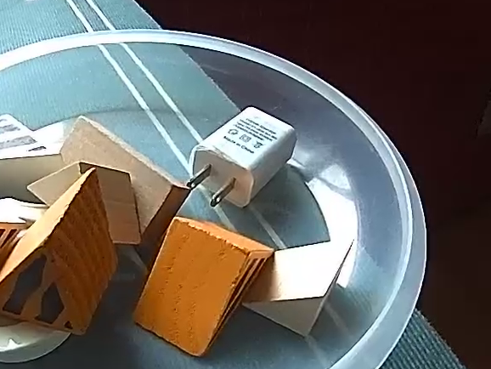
**Question:** If a gradient fades the image to black at its top edge, which of the orange block at (x=202, y=272) or the white charger would be dimmed more?
**Answer:** The white charger.

**Question:** Using top-left origin pixel coordinates, which of the white charger or the orange block at (x=202, y=272) has the minimum vertical coordinate?
**Answer:** The white charger.

